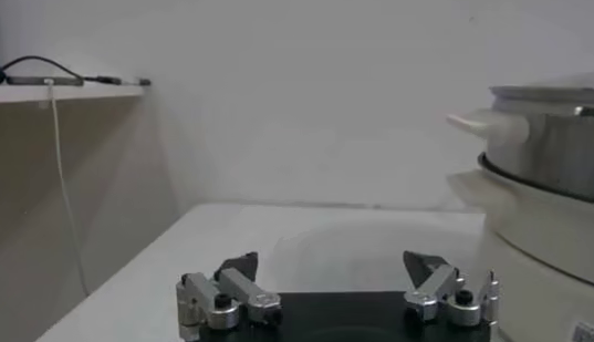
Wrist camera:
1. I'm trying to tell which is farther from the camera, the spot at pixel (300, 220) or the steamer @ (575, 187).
The spot at pixel (300, 220) is more distant.
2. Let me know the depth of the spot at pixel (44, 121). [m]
Approximately 0.686 m.
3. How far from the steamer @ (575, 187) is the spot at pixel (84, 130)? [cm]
It comes to 74.1 cm.
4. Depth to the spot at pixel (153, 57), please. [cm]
Around 64.5 cm.
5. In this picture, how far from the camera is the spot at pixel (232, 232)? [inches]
Maybe 21.6 in.
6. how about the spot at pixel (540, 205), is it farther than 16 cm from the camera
Yes
